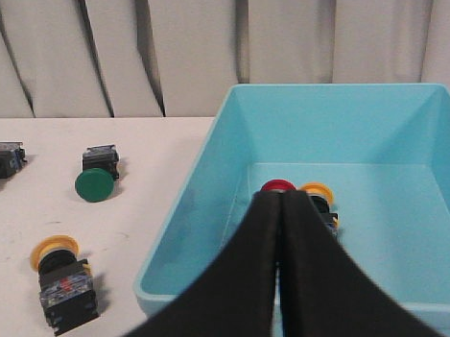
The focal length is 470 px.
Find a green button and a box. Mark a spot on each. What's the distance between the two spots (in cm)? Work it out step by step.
Green button: pixel (94, 184), depth ≈ 51.4 cm
Box: pixel (438, 225), depth ≈ 46.7 cm
Offset in the image plane ≈ 35.7 cm
Depth offset = 51.4 - 46.7 = 4.7 cm
Straight-line distance = sqrt(offset in the image plane^2 + depth offset^2) = sqrt(35.7^2 + 4.7^2) = 36.0 cm
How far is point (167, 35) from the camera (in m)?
0.64
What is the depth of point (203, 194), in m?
0.39
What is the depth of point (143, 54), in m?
0.67
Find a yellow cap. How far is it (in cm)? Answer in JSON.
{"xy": [56, 242], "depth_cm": 41.4}
